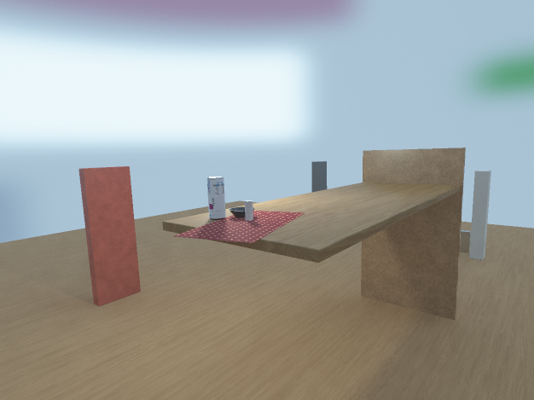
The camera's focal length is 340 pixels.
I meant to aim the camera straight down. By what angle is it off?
82 deg
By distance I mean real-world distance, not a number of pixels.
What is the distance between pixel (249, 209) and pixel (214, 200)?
11.5cm
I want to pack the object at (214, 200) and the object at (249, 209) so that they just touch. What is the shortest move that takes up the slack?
7.1cm
